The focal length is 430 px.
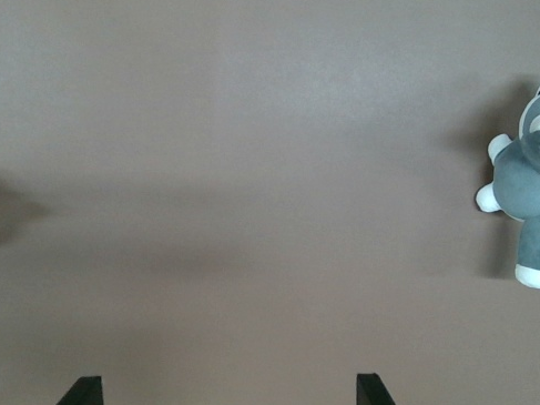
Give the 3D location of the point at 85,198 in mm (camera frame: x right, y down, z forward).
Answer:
(-277, -6, 637)

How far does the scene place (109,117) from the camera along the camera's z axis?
0.617 m

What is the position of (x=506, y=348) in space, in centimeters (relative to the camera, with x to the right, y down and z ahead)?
(37.8, 23.5, 68.1)

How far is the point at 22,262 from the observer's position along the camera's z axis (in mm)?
654

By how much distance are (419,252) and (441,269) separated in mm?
45

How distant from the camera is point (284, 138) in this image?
2.047 feet

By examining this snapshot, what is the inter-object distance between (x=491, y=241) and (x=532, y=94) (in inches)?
8.47

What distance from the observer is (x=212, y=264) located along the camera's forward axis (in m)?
0.656

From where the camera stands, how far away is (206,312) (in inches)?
26.34

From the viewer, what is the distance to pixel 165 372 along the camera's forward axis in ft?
2.254

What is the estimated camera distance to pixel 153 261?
0.655 meters

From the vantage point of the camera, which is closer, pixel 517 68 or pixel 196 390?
pixel 517 68

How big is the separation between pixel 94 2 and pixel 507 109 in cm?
59.3

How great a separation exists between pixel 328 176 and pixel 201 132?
196 mm

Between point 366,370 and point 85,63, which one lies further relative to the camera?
point 366,370

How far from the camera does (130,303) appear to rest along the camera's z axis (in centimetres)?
66.6

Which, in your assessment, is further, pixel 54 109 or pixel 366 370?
pixel 366 370

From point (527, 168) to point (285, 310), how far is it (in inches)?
15.21

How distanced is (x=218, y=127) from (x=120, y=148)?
148mm

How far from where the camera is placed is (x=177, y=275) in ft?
2.161

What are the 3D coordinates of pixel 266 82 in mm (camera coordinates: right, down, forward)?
(-5, -167, 611)

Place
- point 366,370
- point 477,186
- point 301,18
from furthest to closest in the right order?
point 366,370 > point 477,186 > point 301,18

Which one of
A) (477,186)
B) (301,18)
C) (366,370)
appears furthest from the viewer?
(366,370)
